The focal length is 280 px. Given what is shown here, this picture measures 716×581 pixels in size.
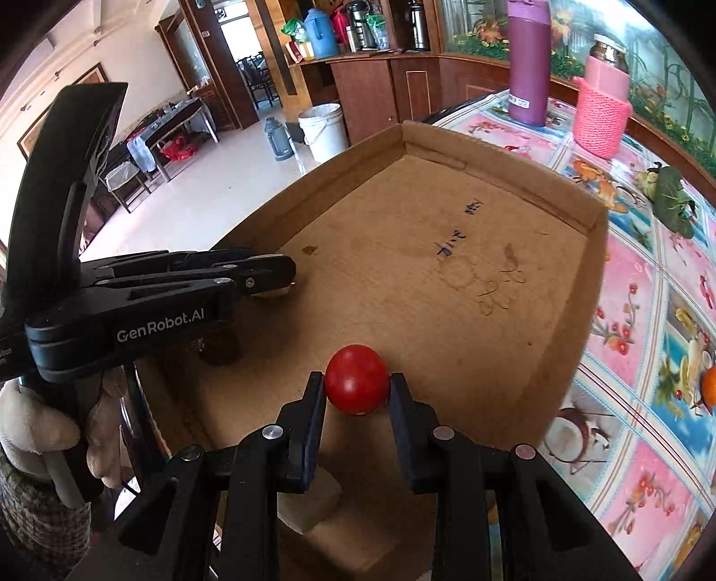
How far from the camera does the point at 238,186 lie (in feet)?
6.00

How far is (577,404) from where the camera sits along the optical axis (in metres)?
0.11

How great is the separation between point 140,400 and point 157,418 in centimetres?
8.2

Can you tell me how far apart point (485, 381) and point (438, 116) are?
33.6 cm

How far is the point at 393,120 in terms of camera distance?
47.19 inches

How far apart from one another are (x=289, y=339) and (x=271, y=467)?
9.8 centimetres

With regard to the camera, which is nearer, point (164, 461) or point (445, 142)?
point (164, 461)

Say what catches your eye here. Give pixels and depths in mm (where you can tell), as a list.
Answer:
- red round fruit (357,379): 109 mm
- table (636,313)

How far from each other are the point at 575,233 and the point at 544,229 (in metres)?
0.03

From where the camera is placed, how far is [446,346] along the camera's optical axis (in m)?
0.14

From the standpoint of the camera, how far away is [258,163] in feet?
6.49

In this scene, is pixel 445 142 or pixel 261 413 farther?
pixel 445 142

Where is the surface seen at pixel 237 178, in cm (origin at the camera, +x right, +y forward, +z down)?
(-94.3, 191.8, -105.7)

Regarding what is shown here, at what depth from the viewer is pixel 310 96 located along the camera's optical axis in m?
1.51

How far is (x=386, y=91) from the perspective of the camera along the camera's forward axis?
1059 mm

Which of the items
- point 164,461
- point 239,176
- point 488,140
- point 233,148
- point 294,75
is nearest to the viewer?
point 164,461

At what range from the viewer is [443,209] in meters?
0.19

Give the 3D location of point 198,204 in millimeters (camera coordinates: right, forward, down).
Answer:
(-1268, 1867, -843)
